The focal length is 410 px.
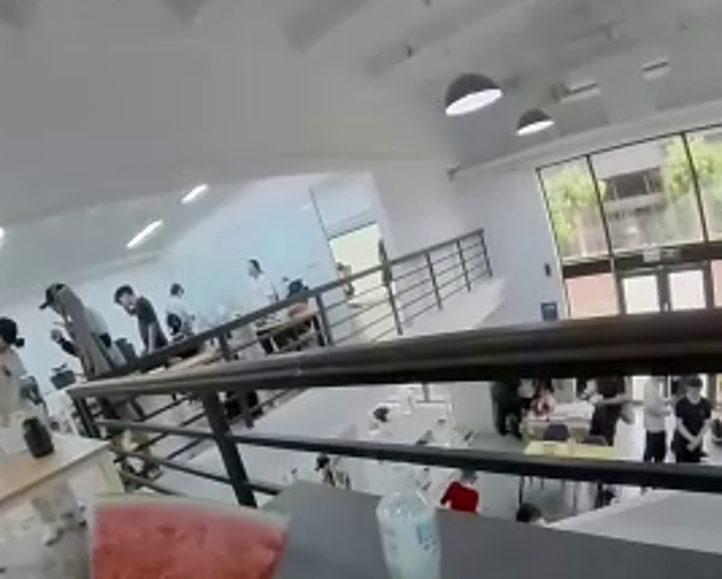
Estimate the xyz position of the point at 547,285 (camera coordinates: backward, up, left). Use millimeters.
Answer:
(-7179, 154, -3033)

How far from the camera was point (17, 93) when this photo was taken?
2118 mm

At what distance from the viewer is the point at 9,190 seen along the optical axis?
201.2cm

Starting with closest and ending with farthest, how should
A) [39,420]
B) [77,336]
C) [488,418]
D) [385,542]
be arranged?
1. [385,542]
2. [39,420]
3. [77,336]
4. [488,418]

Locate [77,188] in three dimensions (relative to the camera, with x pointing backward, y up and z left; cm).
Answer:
(-243.0, 83.1, 185.4)

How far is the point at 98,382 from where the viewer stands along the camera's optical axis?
169.0cm

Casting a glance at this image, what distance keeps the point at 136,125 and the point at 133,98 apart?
0.239 m

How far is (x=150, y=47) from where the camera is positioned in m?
3.065

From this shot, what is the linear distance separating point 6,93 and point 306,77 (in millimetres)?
3195

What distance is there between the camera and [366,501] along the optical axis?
2.418 feet

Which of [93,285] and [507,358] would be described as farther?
[93,285]

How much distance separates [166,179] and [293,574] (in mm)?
3212

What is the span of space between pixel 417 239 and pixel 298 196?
1783 millimetres

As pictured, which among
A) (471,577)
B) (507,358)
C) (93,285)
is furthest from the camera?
(93,285)

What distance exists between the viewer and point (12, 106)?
6.822ft

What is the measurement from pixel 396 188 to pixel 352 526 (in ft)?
19.011

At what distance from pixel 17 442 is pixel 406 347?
232.0 centimetres

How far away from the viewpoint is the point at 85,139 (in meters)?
2.512

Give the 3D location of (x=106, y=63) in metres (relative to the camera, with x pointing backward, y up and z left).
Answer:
(-2.719, 1.887, 1.726)

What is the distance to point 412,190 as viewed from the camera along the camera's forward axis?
6417 millimetres

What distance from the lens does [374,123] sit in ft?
18.353

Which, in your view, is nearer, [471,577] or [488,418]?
[471,577]

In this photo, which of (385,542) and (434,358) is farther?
(434,358)
